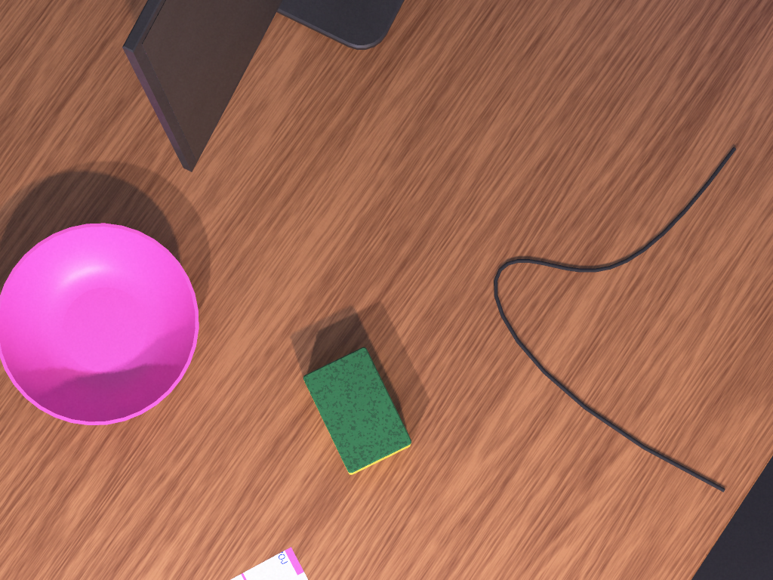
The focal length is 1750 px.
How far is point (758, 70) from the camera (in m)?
1.573
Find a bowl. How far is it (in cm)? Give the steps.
Pixel: (97, 324)
Endpoints: (99, 223), (99, 424)
Apparent span = 424 - 223 = 201 px
Real span ≈ 17.2 cm
Distance from the camera = focal length × real span / apparent span = 1750 × 17.2 / 201 = 149.8 cm
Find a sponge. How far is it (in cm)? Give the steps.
Pixel: (357, 411)
Endpoints: (333, 361), (381, 460)
Apparent span = √((381 - 333)² + (460 - 361)²) = 110 px
Real span ≈ 9.4 cm
Distance from the camera = focal length × real span / apparent span = 1750 × 9.4 / 110 = 149.5 cm
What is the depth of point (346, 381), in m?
1.492
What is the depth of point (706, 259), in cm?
154.7
